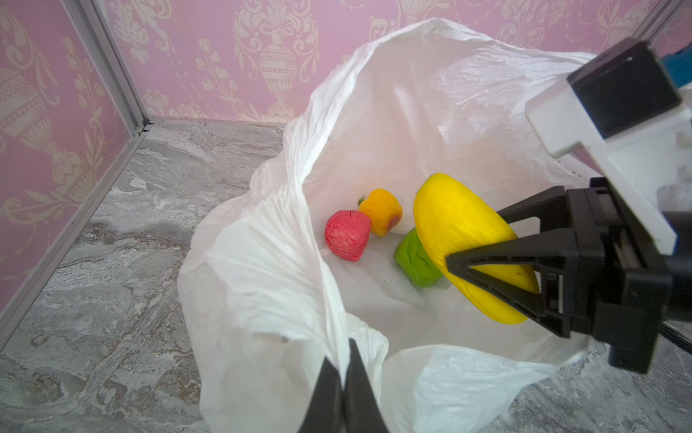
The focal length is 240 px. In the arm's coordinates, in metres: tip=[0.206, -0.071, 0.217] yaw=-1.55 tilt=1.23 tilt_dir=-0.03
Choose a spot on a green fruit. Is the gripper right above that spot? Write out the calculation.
Green fruit: at (412, 257)
Spot straight below the gripper: (310, 420)
Gap right in the image ≈ 0.118 m
Gap up in the image ≈ 0.155 m
Image right, in the arm's axes = (cos(yaw), sin(yaw)) = (cos(-1.55), sin(-1.55)) = (0.021, -1.000)
Image up, in the arm's axes = (-sin(yaw), cos(yaw)) = (1.000, 0.021)
Move = gap right × image right + gap up × image up = 0.118 × (0.021, -1.000) + 0.155 × (1.000, 0.021) = (0.157, -0.115) m
Goal = tip + move = (0.206, -0.071) + (0.157, -0.115) = (0.363, -0.186) m
Length of the move = √(0.157² + (-0.115)²) = 0.195 m
Lined up (within 0.02 m)? 0.195 ≥ 0.02, so no
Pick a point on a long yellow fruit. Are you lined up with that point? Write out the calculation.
Long yellow fruit: at (457, 223)
Spot straight below the gripper: (310, 420)
Gap right in the image ≈ 0.091 m
Gap up in the image ≈ 0.091 m
Image right, in the arm's axes = (cos(yaw), sin(yaw)) = (cos(-1.55), sin(-1.55)) = (0.021, -1.000)
Image up, in the arm's axes = (-sin(yaw), cos(yaw)) = (1.000, 0.021)
Move = gap right × image right + gap up × image up = 0.091 × (0.021, -1.000) + 0.091 × (1.000, 0.021) = (0.093, -0.089) m
Goal = tip + move = (0.206, -0.071) + (0.093, -0.089) = (0.299, -0.160) m
Length of the move = √(0.093² + (-0.089)²) = 0.129 m
Lined up (within 0.02 m)? 0.129 ≥ 0.02, so no
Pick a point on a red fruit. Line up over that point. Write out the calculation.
Red fruit: at (347, 230)
Spot straight below the gripper: (310, 420)
Gap right in the image ≈ 0.028 m
Gap up in the image ≈ 0.170 m
Image right, in the arm's axes = (cos(yaw), sin(yaw)) = (cos(-1.55), sin(-1.55)) = (0.021, -1.000)
Image up, in the arm's axes = (-sin(yaw), cos(yaw)) = (1.000, 0.021)
Move = gap right × image right + gap up × image up = 0.028 × (0.021, -1.000) + 0.170 × (1.000, 0.021) = (0.171, -0.024) m
Goal = tip + move = (0.206, -0.071) + (0.171, -0.024) = (0.377, -0.095) m
Length of the move = √(0.171² + (-0.024)²) = 0.173 m
Lined up to begin with (within 0.02 m)? 0.173 ≥ 0.02, so no
